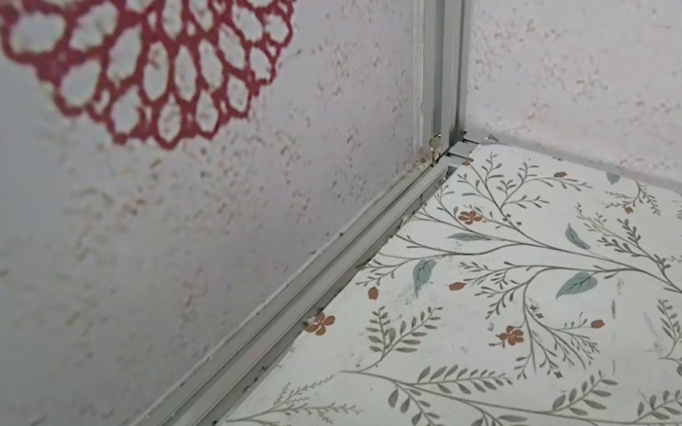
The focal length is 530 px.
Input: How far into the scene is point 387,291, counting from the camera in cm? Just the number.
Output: 31.2
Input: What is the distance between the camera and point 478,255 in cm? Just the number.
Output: 33.1
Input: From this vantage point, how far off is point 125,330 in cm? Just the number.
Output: 30.2
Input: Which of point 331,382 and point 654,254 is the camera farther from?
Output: point 654,254
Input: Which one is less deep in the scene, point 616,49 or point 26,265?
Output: point 26,265
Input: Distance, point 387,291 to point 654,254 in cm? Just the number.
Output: 17.8
